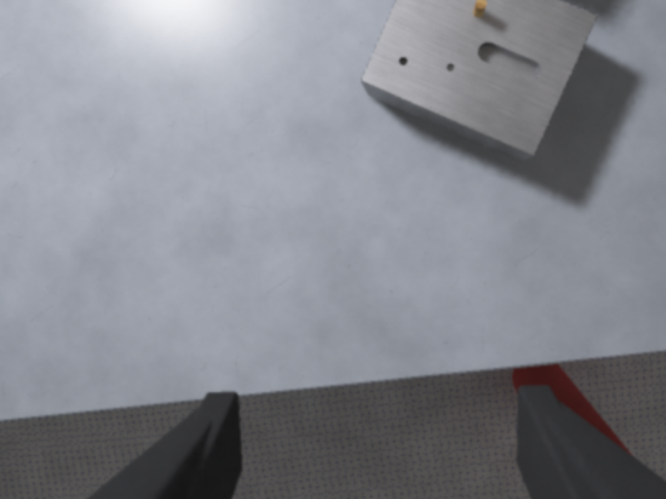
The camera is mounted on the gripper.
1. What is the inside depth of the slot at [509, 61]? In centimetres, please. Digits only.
1.1
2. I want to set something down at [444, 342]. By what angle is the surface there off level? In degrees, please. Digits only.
0
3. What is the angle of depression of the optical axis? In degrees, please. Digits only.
82
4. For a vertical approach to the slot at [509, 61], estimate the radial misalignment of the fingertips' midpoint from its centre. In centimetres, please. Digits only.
14.5
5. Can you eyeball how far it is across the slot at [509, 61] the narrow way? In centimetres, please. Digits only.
1.3
